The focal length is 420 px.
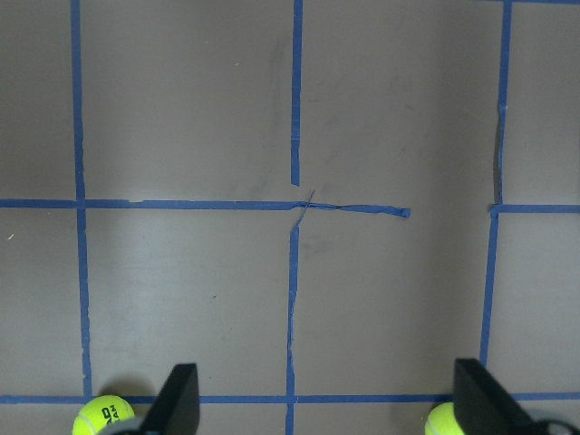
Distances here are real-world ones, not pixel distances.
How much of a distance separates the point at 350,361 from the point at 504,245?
0.233 metres

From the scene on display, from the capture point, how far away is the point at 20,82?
0.461m

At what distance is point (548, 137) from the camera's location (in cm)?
49.1

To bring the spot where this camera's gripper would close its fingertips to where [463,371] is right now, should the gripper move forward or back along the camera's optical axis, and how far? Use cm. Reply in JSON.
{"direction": "back", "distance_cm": 2.3}

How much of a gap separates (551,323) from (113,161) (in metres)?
0.560

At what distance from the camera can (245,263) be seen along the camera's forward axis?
49.5 cm

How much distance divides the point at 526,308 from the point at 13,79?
2.146 ft

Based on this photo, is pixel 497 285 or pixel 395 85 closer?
pixel 395 85

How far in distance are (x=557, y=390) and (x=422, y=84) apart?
42.0cm

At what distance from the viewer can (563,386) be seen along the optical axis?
0.531 meters

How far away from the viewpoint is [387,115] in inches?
18.93

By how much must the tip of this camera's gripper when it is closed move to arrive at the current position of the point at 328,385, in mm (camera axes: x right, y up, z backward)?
(34, -147, -357)

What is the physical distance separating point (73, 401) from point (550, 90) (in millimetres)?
673

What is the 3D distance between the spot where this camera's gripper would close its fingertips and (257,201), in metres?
0.340

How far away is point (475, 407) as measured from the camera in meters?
0.128

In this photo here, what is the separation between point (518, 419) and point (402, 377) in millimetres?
442

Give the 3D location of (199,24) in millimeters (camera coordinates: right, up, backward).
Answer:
(-100, 214, -461)

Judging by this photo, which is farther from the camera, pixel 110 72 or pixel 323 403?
pixel 323 403

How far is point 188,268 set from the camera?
0.493 metres

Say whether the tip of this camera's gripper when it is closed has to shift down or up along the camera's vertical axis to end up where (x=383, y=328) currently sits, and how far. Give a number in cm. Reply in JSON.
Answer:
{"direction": "down", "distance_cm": 7.6}

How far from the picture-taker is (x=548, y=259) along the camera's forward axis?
510 millimetres

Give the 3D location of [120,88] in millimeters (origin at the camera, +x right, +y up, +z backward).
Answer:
(-189, 145, -466)

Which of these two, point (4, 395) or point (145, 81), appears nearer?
point (145, 81)

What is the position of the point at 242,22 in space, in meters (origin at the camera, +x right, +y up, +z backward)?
(-0.054, 0.217, -0.462)

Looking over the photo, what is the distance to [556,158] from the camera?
0.494 metres
